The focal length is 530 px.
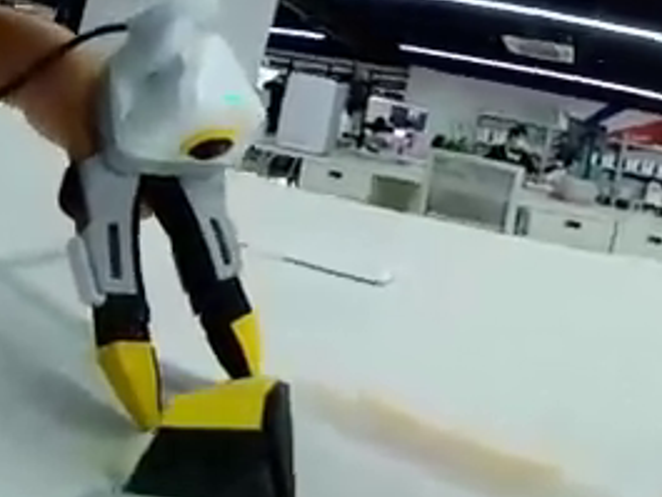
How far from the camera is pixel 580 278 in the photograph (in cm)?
78.1

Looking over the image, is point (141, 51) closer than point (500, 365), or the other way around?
point (141, 51)

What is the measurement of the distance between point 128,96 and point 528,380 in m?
0.327

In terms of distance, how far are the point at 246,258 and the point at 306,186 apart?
2190 mm

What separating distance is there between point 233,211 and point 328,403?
0.594 metres

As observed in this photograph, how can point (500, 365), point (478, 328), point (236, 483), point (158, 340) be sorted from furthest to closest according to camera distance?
point (478, 328) > point (500, 365) > point (158, 340) > point (236, 483)

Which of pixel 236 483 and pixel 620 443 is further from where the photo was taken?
pixel 620 443

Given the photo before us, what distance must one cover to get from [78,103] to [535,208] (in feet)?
7.759

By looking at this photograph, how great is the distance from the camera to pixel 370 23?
4976 millimetres

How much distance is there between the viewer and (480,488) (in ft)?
0.778

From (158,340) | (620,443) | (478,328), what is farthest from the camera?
(478,328)

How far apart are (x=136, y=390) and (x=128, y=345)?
2.1 cm

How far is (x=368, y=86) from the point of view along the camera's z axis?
16.342 ft

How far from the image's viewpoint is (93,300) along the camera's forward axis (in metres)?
0.233

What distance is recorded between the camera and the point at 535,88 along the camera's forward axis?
4431 mm

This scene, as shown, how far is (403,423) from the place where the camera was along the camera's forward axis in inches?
11.02

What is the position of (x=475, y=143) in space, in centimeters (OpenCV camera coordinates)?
(133.6, -97.5, 469.9)

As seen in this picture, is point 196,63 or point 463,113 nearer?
point 196,63

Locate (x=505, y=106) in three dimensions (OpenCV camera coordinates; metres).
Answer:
(1.598, -1.323, 4.570)

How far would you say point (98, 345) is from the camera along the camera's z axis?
0.235 m

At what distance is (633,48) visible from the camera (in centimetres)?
398.5

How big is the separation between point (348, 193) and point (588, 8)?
3.164 metres

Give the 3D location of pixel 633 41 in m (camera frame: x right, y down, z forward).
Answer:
(2.691, -1.901, 3.967)
